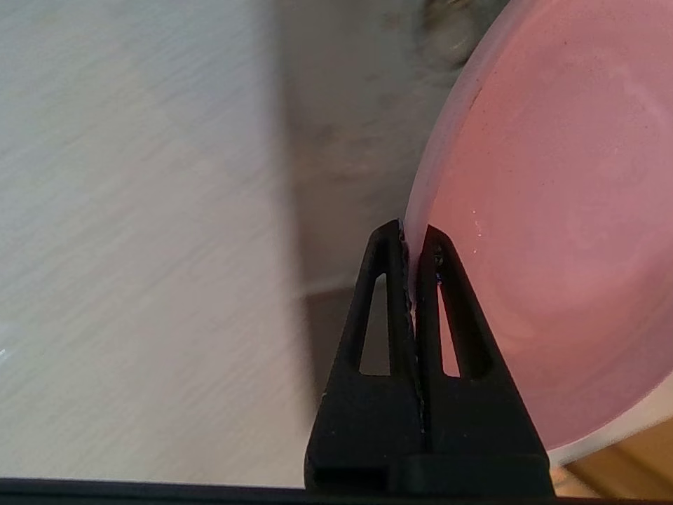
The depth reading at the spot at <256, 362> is 256 mm.
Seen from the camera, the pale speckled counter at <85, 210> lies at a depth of 214 mm.
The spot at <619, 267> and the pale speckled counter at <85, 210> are 242 mm apart.
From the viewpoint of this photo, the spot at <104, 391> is 228 mm away.
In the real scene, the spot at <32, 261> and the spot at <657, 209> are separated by 277 mm, point to point.
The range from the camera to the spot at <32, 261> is 209 mm.
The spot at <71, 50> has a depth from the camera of 204 mm.
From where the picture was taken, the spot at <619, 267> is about 198 mm away.
